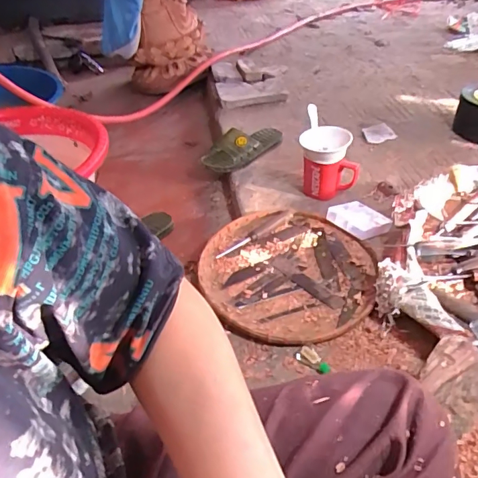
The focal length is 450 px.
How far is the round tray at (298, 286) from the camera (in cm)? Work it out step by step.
Opposite edges: (197, 277), (377, 277)
Actual span parallel to the image plane ≈ 30.0 cm
Apparent span = 377 - 197 = 180 px
Distance from the camera = focal length * actual span / apparent span = 450 * 30.0 / 180 = 75.0 cm
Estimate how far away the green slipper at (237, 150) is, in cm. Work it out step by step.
Opposite edges: (210, 169), (272, 128)
Actual span parallel to the image plane ≈ 17.7 cm
Apparent span = sqrt((272 - 210)^2 + (169 - 128)^2) = 74 px
Distance from the camera = focal length * actual span / apparent span = 450 * 17.7 / 74 = 107.6 cm
